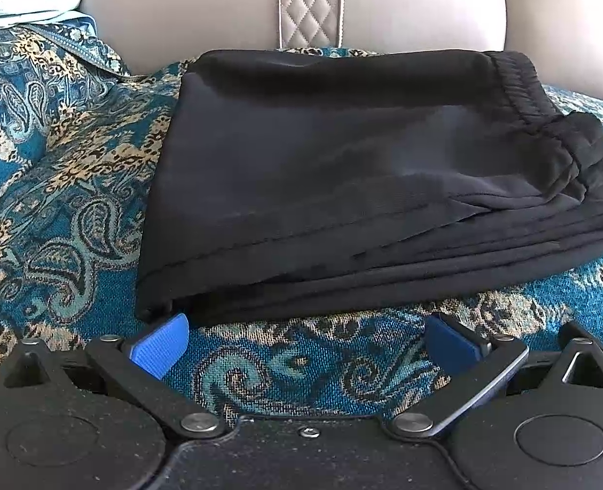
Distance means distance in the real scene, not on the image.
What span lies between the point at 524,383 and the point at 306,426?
0.062 m

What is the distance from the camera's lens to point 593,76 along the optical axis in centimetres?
46.2

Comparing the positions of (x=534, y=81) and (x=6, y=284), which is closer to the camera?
(x=6, y=284)

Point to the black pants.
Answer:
(360, 174)

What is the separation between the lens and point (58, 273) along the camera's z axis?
0.171 m

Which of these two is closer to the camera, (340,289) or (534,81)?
(340,289)

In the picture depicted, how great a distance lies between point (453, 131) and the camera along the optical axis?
21.9cm

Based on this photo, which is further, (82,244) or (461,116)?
(461,116)

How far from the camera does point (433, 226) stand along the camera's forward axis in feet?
0.529

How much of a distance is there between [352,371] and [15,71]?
435mm

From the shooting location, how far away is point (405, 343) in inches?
5.85

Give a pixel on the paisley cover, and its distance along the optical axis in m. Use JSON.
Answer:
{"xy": [18, 194], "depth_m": 0.232}

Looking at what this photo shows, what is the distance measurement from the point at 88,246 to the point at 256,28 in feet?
1.246

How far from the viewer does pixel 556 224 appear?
18.3cm

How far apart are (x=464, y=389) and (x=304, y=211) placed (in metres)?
0.103

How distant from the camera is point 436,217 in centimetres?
16.0

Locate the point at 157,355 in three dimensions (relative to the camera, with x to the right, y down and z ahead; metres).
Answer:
(-0.046, 0.035, 0.106)

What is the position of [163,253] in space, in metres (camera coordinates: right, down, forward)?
(-0.059, 0.004, 0.150)

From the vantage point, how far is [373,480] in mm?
48
